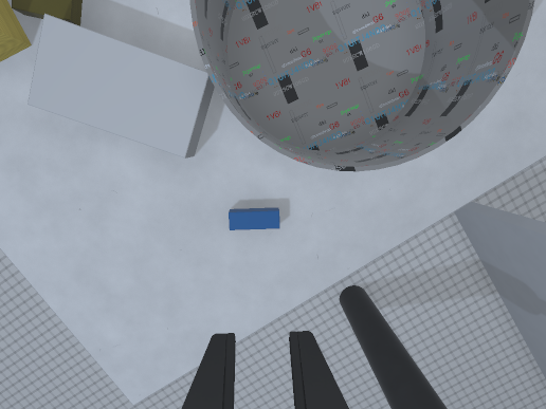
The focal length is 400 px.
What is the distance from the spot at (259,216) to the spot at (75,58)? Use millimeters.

243

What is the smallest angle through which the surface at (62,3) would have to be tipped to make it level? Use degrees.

0

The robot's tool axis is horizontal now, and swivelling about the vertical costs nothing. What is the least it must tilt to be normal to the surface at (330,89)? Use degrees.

90

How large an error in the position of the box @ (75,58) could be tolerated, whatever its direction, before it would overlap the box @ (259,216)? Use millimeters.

74

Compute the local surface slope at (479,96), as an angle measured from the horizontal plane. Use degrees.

89

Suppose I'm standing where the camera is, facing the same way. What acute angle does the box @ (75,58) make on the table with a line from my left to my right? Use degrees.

19

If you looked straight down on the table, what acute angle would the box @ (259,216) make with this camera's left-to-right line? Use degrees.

2

